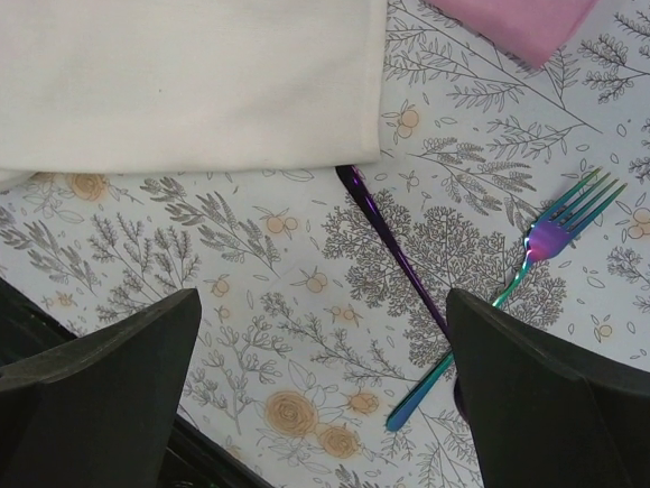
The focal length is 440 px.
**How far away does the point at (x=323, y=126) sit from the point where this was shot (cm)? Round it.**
Looks like 25 cm.

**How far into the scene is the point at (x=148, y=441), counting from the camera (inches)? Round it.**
Roughly 4 in.

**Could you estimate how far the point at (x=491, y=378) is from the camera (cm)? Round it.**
Roughly 11 cm from the viewpoint.

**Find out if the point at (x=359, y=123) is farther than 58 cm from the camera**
no

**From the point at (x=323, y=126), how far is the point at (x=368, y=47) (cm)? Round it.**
It's about 5 cm.

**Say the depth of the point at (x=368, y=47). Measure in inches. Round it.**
Close to 10 in.

